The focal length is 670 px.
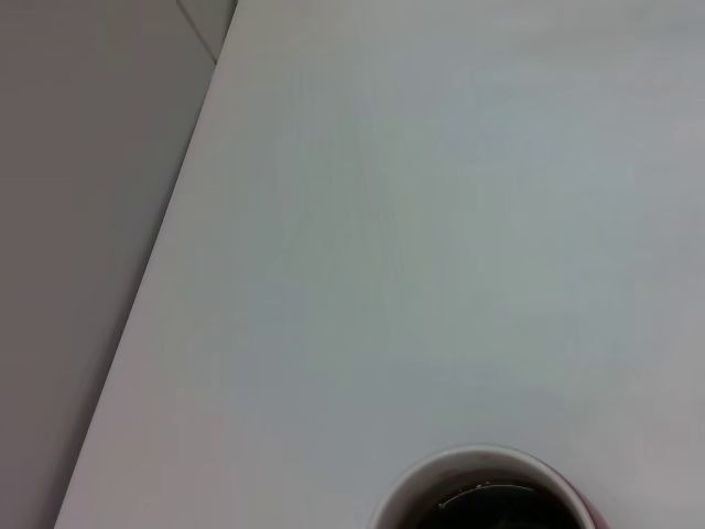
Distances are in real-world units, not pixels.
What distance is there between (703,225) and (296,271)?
22.7cm

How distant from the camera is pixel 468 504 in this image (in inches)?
11.00

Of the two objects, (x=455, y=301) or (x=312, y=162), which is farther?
(x=312, y=162)

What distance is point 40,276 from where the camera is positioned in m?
0.395

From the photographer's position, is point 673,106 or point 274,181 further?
point 274,181

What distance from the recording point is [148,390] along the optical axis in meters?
0.413

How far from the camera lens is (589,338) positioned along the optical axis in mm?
333

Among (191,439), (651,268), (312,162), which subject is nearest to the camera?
(651,268)

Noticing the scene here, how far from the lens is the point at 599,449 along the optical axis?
0.305 m

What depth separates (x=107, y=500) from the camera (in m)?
0.380

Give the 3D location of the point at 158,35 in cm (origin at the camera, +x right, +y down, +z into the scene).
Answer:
(-14.0, -17.3, 50.6)

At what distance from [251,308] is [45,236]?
128 mm

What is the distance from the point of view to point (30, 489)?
0.383m

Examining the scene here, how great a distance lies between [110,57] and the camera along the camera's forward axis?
1.502ft

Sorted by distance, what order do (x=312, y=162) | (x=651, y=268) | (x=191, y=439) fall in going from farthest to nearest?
(x=312, y=162) > (x=191, y=439) > (x=651, y=268)

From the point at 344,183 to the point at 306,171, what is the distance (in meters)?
0.034

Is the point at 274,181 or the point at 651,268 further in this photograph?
the point at 274,181

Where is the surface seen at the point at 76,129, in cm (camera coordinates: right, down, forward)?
(-16.9, -8.7, 42.6)

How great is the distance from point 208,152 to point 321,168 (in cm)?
10.4

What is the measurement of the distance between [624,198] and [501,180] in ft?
0.228

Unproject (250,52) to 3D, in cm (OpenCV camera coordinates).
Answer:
(-7.9, -18.1, 56.7)

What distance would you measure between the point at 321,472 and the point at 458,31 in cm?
32.6

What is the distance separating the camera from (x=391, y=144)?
0.452m
